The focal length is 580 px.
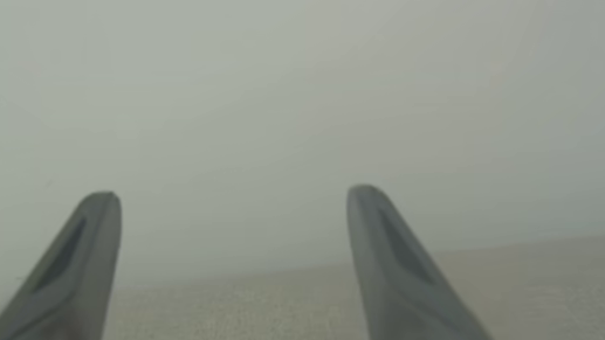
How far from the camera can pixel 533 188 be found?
24.79 inches

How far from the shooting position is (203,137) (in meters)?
0.584

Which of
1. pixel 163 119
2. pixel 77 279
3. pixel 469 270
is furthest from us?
pixel 163 119

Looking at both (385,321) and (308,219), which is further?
(308,219)

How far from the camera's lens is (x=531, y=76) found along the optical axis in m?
0.586

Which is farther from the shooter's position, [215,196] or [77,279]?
[215,196]

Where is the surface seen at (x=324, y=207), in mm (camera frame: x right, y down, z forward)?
(23, 40, 621)

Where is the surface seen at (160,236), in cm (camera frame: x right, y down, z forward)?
(-15.6, 7.3, 62.1)

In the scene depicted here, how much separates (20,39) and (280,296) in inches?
13.93

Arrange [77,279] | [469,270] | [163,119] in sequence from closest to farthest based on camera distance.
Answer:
[77,279] → [469,270] → [163,119]

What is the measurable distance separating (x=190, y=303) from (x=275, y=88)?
0.234 metres

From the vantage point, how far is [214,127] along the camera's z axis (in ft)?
1.907

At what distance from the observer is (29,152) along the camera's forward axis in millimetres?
577

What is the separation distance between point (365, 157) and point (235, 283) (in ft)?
0.693

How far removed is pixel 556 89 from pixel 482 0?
122 mm

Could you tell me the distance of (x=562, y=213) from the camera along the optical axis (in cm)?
64.2

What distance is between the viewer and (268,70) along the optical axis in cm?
56.5

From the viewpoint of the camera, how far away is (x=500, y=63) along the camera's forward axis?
0.580 m

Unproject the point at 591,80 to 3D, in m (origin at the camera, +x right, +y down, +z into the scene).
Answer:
(0.289, -0.091, 0.592)

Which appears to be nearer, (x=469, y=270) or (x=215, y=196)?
(x=469, y=270)

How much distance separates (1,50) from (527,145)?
0.538m

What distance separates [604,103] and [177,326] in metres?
0.477

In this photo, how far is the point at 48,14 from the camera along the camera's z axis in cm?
53.0
